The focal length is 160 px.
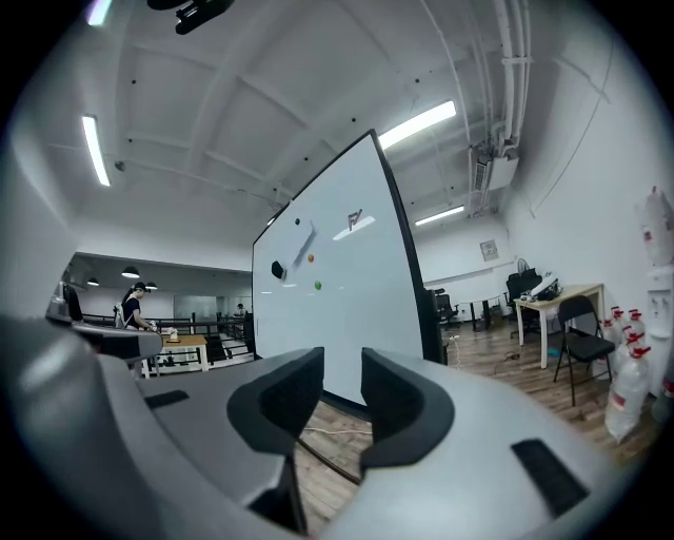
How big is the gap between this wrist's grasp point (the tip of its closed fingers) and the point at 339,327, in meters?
0.406

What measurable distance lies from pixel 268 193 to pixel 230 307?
3229 mm

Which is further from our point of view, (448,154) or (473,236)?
(473,236)

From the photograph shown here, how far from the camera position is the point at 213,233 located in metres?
3.060

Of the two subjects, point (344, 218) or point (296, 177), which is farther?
point (296, 177)

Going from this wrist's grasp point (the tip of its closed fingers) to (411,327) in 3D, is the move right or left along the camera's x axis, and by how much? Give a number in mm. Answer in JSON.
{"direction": "right", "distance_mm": 170}

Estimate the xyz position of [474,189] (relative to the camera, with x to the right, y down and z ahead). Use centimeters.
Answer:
(294.4, -174.0, 264.6)

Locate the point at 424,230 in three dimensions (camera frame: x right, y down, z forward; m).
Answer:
(2.715, -1.224, 4.658)

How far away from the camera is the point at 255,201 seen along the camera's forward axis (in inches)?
137.47

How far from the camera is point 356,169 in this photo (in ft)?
1.654

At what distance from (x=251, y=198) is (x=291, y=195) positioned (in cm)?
99.7

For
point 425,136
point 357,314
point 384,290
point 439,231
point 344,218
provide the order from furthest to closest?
point 439,231
point 425,136
point 344,218
point 357,314
point 384,290

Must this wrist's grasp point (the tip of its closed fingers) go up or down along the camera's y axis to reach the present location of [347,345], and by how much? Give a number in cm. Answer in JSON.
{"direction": "down", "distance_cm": 18.3}

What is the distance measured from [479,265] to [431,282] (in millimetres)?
1495

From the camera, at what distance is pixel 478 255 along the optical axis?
3.623 metres

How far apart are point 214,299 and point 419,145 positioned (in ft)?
19.624

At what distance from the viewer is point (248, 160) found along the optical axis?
2.408m

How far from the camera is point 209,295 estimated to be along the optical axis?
11.952 ft

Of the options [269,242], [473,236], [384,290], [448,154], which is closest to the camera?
[384,290]

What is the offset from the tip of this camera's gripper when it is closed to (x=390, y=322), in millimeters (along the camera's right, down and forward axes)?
(131, 79, 266)

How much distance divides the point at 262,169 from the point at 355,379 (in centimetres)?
359.0

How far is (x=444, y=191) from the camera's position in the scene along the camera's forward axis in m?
3.277

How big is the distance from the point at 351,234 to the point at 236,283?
16.111ft

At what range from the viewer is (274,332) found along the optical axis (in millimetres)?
834

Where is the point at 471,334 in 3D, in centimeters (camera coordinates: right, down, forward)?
(300.7, 151.5, 287.3)

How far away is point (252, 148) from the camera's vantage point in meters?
2.189
